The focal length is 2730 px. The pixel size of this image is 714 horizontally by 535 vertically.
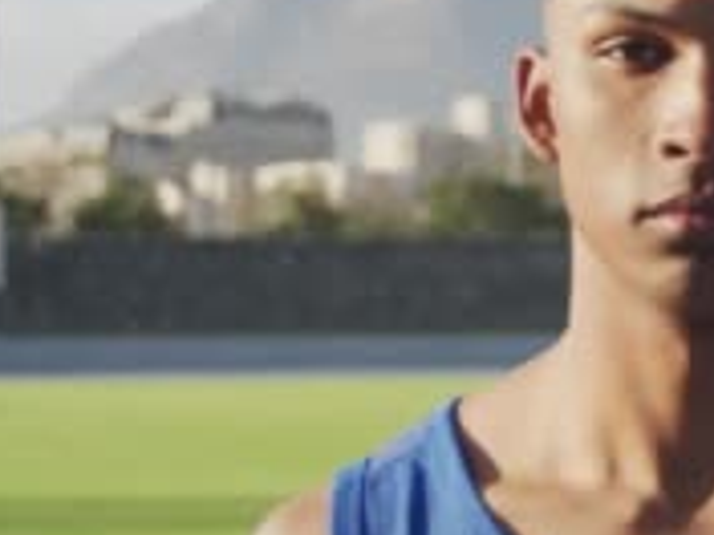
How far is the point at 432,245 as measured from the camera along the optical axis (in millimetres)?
46250

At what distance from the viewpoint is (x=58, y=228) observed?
51.7 m

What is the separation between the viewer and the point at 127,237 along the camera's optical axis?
45.8 m

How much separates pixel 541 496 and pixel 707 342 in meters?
0.14

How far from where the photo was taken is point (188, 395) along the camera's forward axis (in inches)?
1114

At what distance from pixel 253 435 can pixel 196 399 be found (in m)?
5.53

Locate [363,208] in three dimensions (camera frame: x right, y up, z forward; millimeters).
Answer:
(141, 1298, 60584)

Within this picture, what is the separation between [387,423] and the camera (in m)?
23.2

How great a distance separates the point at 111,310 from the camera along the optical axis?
45253 millimetres

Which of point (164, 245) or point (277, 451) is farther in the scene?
point (164, 245)

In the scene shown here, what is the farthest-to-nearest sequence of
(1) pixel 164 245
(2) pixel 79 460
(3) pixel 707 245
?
(1) pixel 164 245
(2) pixel 79 460
(3) pixel 707 245

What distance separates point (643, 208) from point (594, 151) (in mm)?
55

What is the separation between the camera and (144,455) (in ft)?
65.3

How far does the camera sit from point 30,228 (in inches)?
2054

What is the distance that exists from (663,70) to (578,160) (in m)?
0.08

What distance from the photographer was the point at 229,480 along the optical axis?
17.9 meters

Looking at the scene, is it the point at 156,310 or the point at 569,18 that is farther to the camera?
the point at 156,310

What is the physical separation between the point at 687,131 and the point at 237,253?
44.2 metres

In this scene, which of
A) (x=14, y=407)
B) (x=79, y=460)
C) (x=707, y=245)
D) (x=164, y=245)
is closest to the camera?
(x=707, y=245)

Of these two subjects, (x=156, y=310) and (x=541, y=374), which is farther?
(x=156, y=310)

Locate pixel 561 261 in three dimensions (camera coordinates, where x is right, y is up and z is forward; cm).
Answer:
(355, 11, 4742)

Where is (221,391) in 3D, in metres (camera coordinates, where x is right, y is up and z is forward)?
(-1.42, -1.31, 29.17)

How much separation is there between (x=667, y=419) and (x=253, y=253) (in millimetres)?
44277
